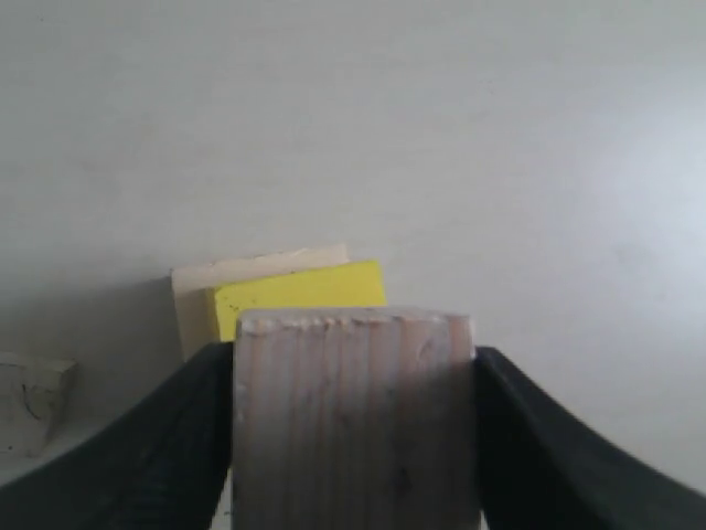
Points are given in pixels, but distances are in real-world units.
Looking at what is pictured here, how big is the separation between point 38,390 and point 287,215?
6.19 inches

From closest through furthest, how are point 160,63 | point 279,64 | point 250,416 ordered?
point 250,416
point 160,63
point 279,64

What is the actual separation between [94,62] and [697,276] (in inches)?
17.71

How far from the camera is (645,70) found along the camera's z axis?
1.415 feet

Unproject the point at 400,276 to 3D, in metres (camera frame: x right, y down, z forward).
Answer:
(0.033, 0.024, 0.353)

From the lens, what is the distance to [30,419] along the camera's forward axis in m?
0.249

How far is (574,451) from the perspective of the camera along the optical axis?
0.078m

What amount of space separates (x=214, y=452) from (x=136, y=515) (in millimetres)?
37

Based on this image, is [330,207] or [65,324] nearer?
[65,324]

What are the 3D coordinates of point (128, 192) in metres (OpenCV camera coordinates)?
(-0.125, -0.027, 0.308)

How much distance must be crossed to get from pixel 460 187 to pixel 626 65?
0.585 feet

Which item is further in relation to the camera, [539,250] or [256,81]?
[539,250]

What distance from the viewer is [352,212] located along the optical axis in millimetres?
347

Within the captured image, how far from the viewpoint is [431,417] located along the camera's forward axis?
110mm

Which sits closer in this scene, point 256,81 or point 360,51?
point 256,81

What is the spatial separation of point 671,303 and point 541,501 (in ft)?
1.307

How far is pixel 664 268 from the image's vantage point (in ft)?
1.372

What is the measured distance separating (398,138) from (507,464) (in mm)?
287

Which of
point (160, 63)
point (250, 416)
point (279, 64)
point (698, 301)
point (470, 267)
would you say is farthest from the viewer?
point (698, 301)

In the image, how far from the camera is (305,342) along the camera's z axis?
4.26 inches

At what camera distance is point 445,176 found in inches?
14.55

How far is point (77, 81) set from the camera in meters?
0.306

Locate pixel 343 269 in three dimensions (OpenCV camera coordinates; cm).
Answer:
(-0.3, 1.1, 19.6)
